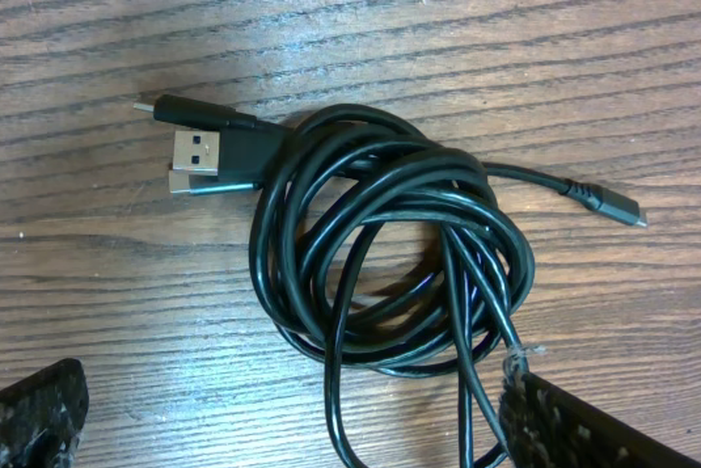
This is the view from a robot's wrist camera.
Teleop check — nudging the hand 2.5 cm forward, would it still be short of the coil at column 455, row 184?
yep
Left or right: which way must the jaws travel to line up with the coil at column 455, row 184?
right
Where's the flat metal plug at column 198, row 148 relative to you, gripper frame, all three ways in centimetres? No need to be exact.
left by 3 cm; up by 4 cm; forward by 5 cm
